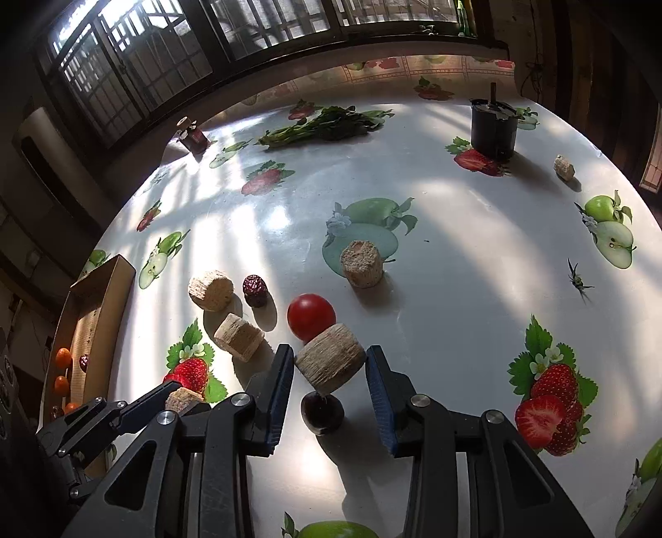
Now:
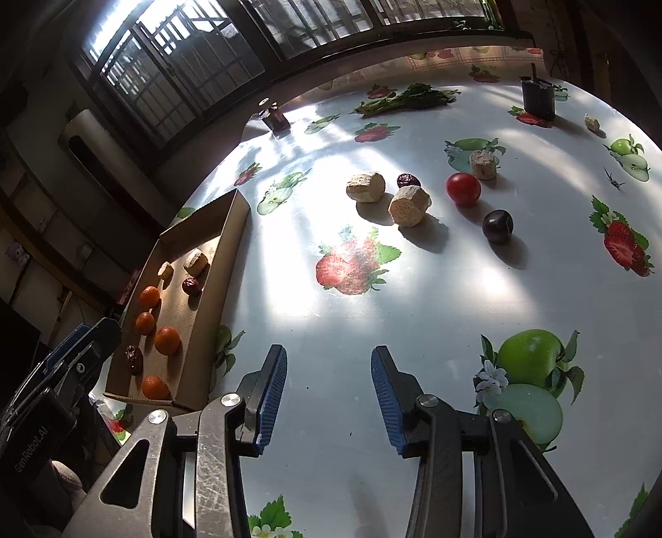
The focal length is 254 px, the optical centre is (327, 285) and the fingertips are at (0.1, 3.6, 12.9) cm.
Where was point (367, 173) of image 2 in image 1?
[204, 280]
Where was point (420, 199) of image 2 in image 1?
[244, 339]
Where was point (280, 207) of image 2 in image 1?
[154, 283]
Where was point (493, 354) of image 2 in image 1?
[294, 531]
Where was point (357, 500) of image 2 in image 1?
out of view
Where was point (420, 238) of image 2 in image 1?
[251, 379]
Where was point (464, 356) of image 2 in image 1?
[265, 524]
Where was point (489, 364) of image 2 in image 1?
[289, 537]
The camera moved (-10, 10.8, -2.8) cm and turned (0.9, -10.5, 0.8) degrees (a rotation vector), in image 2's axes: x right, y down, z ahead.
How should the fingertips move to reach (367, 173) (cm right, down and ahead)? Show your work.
In image 1: (204, 280)
Lens distortion: too large to triangulate
Depth by eye ≈ 22.6 cm
Right of the camera ≈ 3.9 cm
Down from the camera ≈ -10.8 cm
Offset = (right, down, depth) - fingertips = (3.9, -10.8, 22.6) - (0.1, 3.6, 12.9) = (3.8, -14.4, 9.7) cm
Between the fingers? no
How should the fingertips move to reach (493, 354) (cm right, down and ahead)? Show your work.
In image 1: (294, 531)
Lens distortion: too large to triangulate
Depth by eye ≈ 12.5 cm
Right of the camera ≈ 10.0 cm
Down from the camera ≈ 4.1 cm
Offset = (right, down, depth) - fingertips = (10.0, 4.1, 12.5) - (0.1, 3.6, 12.9) = (9.9, 0.5, -0.4) cm
Between the fingers? no
